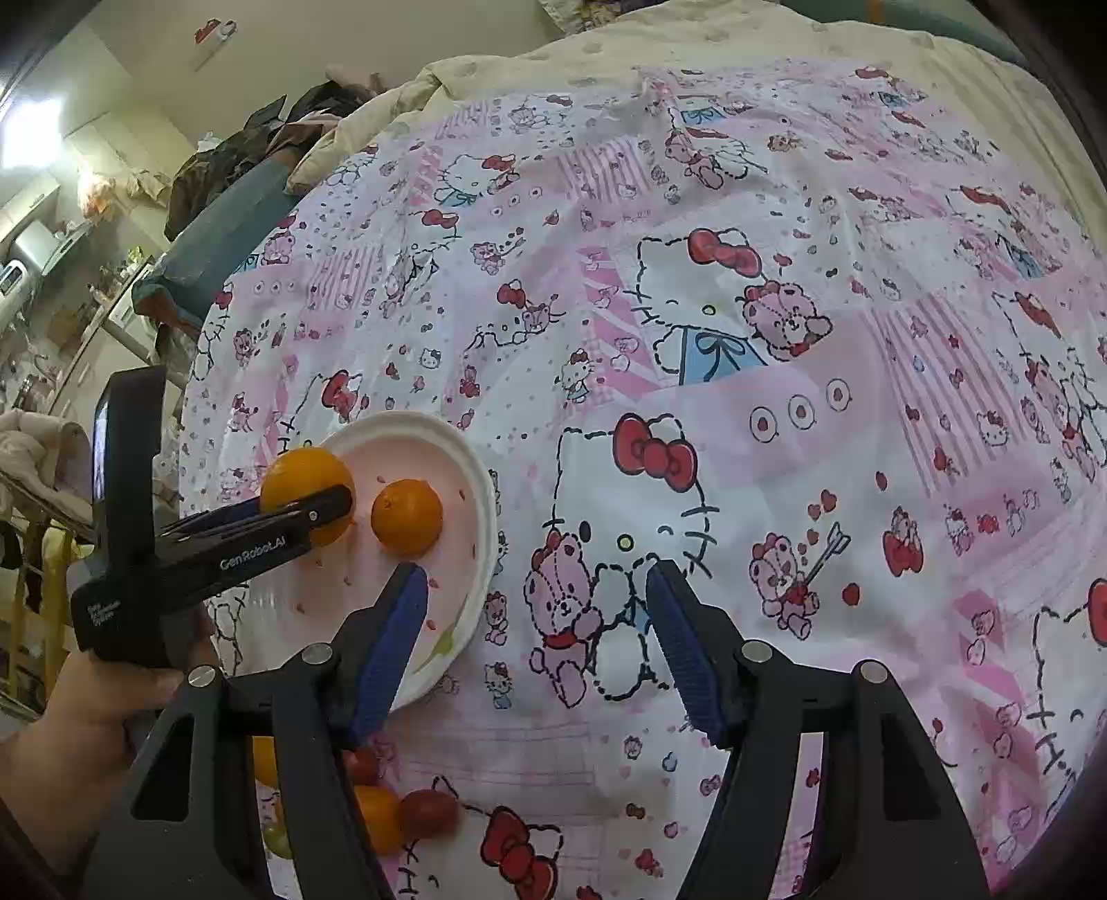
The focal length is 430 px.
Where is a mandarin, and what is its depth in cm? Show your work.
Pixel: (407, 518)
Edge pixels: (387, 486), (430, 551)
Apparent span = √((430 - 387)² + (551 - 486)²) = 78 px
True span ≈ 4.4 cm
Depth = focal length × true span / apparent span = 430 × 4.4 / 78 = 24.3 cm
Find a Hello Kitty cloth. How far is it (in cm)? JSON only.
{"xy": [762, 347], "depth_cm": 20.4}
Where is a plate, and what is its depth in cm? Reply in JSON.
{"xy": [478, 478], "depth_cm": 22.8}
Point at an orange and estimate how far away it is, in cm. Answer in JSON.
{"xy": [302, 478], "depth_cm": 22.9}
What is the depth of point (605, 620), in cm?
17.9
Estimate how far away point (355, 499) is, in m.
0.255
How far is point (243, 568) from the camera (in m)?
0.138
